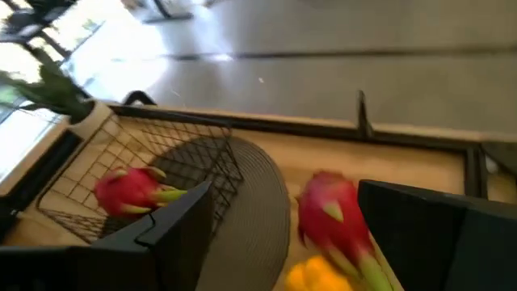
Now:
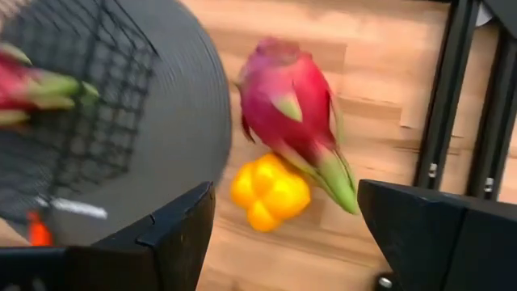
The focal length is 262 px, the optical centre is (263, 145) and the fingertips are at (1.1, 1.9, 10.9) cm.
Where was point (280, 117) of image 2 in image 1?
[327, 218]
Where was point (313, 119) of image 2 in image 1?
[352, 223]
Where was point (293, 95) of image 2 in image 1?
[336, 202]
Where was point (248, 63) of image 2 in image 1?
[306, 185]
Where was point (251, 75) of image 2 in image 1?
[307, 191]
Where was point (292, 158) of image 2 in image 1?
[336, 257]
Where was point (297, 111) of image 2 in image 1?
[339, 213]
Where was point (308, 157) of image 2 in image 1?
[349, 256]
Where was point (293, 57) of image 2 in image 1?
[338, 180]
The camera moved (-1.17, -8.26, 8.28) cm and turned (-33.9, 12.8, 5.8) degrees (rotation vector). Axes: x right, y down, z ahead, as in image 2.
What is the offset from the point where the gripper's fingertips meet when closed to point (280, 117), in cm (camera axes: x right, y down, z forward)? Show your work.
Same point in image 1: (327, 218)
Lens distortion: small
Without the rotation = (327, 218) rotated by (33.9, -12.8, -5.8) degrees = (265, 54)
Shift in y = 54 - 117 = -63 px
Pixels from centre = 54 - 145 = -91 px
Depth = (focal length · move down - pixels from centre · move ahead) / shift = (262 · (-8.26) - (-91) · 8.28) / (-63) = (-2164.12 - (-753.48)) / (-63) = -1410.64 / (-63) = 22.4 cm
Right of the camera = (x - centre x) · depth / focal length = (280 - 263) · 22.4 / 262 = 1.5 cm
Down from the camera = (y - centre y) · depth / focal length = (117 - 145) · 22.4 / 262 = -2.4 cm
Offset = (right, down, depth) - fingertips = (1.5, -2.4, 22.4) - (1.1, 1.9, 10.9) = (0.4, -4.3, 11.5) cm
Between the fingers? no
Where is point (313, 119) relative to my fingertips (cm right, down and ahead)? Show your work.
Same point in image 1: (352, 223)
Lens distortion: small
Without the rotation = (352, 223) rotated by (33.9, -12.8, -5.8) degrees = (289, 57)
Shift in y = 57 - 119 = -62 px
Pixels from centre = 57 - 145 = -88 px
Depth = (focal length · move down - pixels from centre · move ahead) / shift = (262 · (-8.26) - (-88) · 8.28) / (-62) = (-2164.12 - (-728.64)) / (-62) = -1435.48 / (-62) = 23.2 cm
Right of the camera = (x - centre x) · depth / focal length = (313 - 263) · 23.2 / 262 = 4.4 cm
Down from the camera = (y - centre y) · depth / focal length = (119 - 145) · 23.2 / 262 = -2.3 cm
Offset = (right, down, depth) - fingertips = (4.4, -2.3, 23.2) - (1.1, 1.9, 10.9) = (3.3, -4.2, 12.3) cm
Between the fingers? no
